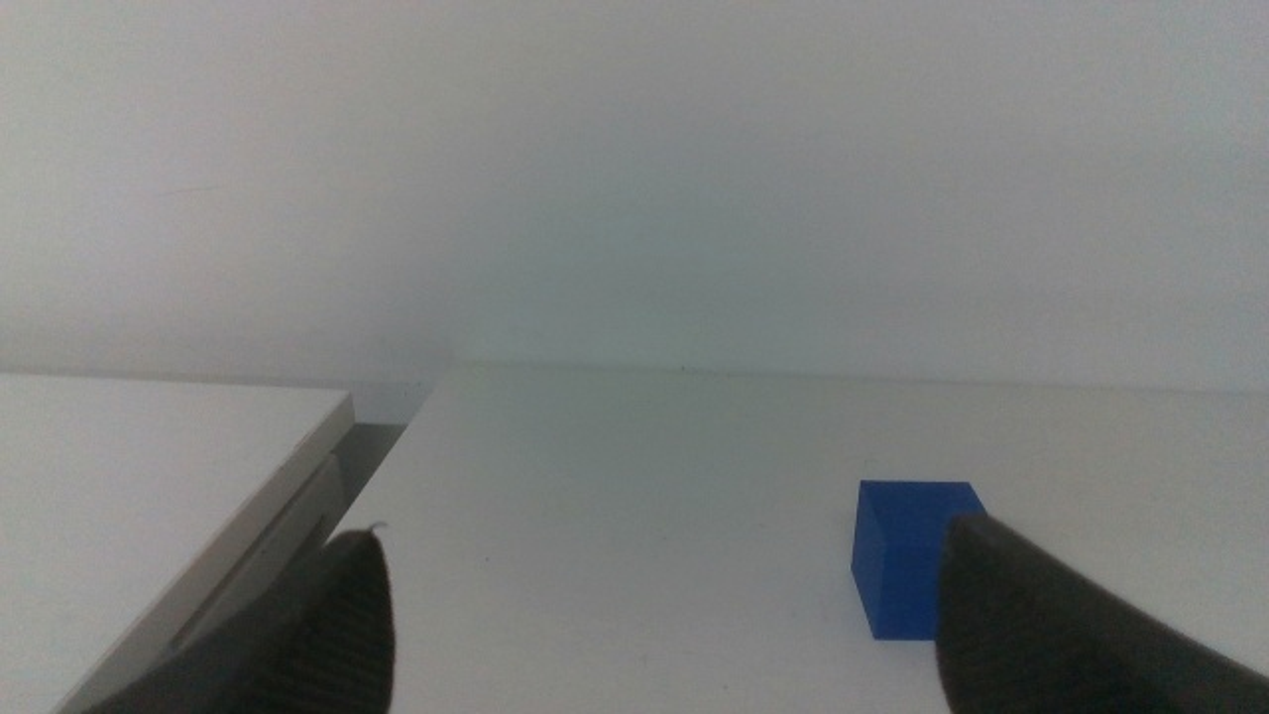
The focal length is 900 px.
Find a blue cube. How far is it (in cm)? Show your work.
Position in the image: (905, 512)
Endpoints: (907, 639), (922, 483)
Size in pixels = sqrt((922 - 907)**2 + (639 - 483)**2) = 157 px
Physical size ~ 7.0 cm
Distance from the camera = focal length * physical size / size in pixels = 900 * 7.0 / 157 = 40.1 cm
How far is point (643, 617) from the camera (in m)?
0.407
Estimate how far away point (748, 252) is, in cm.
61.4
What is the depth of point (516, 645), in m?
0.391
